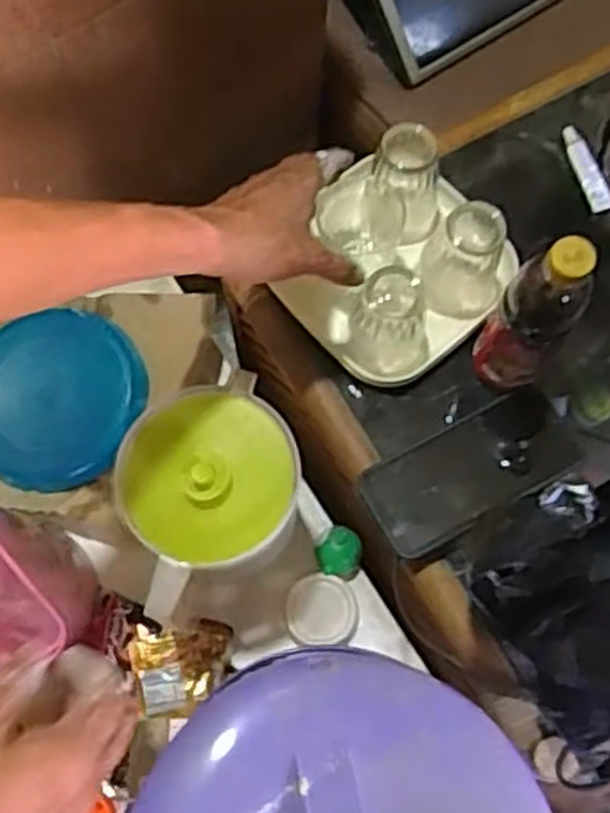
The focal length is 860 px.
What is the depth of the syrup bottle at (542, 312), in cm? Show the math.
Endpoints: (589, 239), (488, 385)
Actual size ~ 13.0 cm
Size in pixels = sqrt((589 - 488)**2 + (385 - 239)**2) = 178 px
Depth = focal length * actual size / size in pixels = 860 * 13.0 / 178 = 62.8 cm
